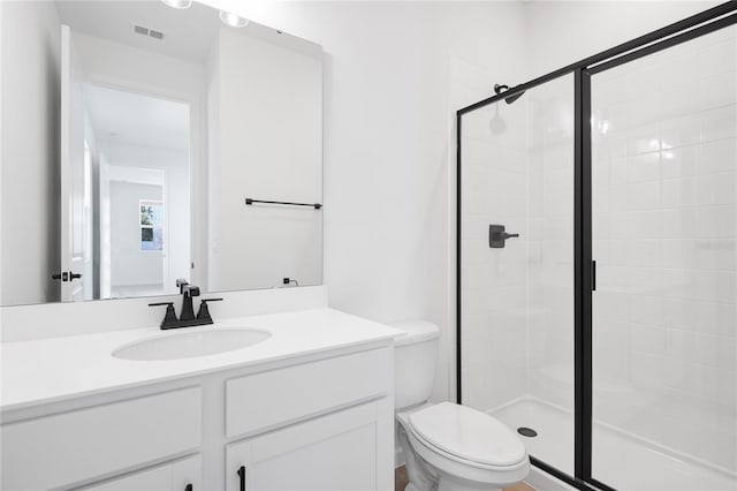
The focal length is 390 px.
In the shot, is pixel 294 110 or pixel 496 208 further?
pixel 496 208

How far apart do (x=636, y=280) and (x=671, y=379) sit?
0.47m

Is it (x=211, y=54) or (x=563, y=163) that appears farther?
(x=563, y=163)

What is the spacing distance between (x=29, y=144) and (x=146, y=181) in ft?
0.99

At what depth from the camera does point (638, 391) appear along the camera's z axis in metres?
1.84

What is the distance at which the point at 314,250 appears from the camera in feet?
5.21

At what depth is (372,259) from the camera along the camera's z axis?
1773mm

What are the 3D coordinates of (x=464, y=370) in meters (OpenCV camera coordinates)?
(0.52, 0.67, 2.07)

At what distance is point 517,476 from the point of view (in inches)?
47.6

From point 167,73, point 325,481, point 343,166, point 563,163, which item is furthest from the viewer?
point 563,163

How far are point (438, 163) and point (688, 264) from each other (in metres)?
1.22

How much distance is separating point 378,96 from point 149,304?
1279 millimetres

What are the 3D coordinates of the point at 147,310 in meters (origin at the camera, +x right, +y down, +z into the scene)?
(-0.71, 0.21, 1.24)

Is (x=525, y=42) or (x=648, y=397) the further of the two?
(x=525, y=42)

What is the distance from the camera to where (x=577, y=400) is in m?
1.57

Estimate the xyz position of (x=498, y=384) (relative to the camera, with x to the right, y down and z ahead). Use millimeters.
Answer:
(730, 782, 2170)

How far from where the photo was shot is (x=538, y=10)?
2.39 metres

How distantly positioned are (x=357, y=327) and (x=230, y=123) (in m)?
0.87

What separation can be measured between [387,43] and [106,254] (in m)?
1.47

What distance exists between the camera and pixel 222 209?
4.66ft

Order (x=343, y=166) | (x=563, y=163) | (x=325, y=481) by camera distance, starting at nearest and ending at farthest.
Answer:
(x=325, y=481)
(x=343, y=166)
(x=563, y=163)

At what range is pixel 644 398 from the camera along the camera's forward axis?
1.84 m

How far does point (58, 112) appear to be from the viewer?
1157mm
